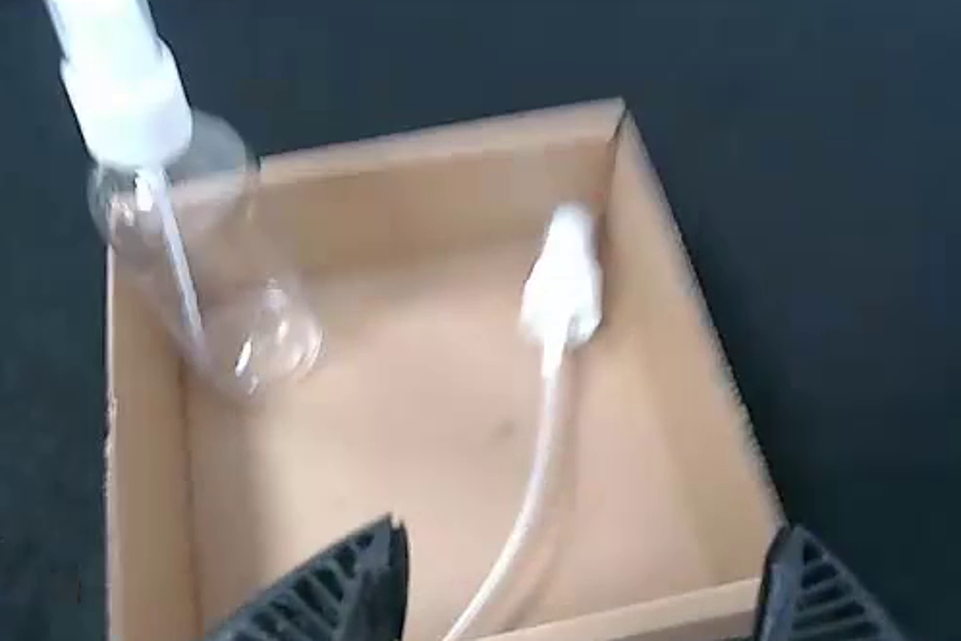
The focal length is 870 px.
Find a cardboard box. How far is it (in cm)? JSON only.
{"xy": [411, 234], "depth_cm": 28.4}
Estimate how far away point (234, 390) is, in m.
0.28
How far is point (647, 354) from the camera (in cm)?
26.5
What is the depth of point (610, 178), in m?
0.28
